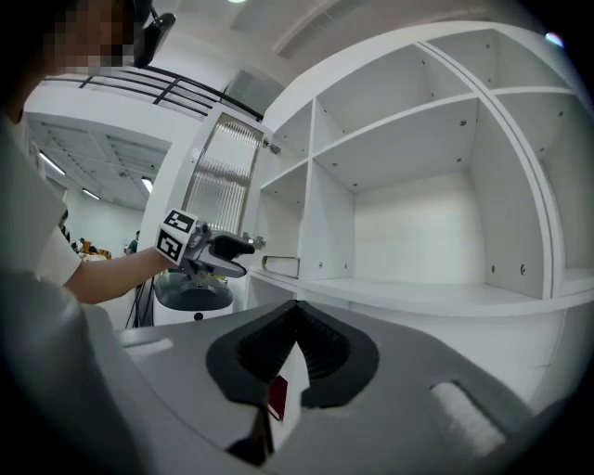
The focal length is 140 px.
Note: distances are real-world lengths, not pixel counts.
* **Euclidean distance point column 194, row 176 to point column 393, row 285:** 63.6 cm
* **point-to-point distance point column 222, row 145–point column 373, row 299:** 63.6 cm
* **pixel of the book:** column 279, row 268
